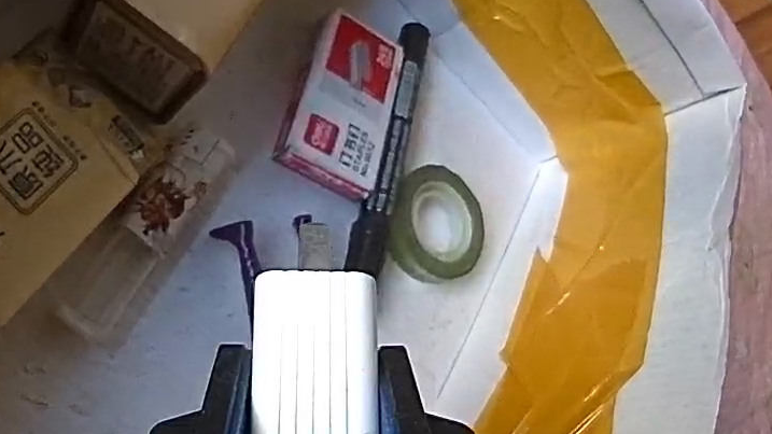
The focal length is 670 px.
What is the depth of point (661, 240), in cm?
21.9
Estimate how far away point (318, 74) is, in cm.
24.4
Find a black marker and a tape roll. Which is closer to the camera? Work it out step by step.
Black marker: at (367, 245), depth: about 24.1 cm
Tape roll: at (438, 221), depth: about 26.9 cm
Depths: 24.1 < 26.9
Closer to the camera: black marker
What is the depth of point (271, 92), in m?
0.25
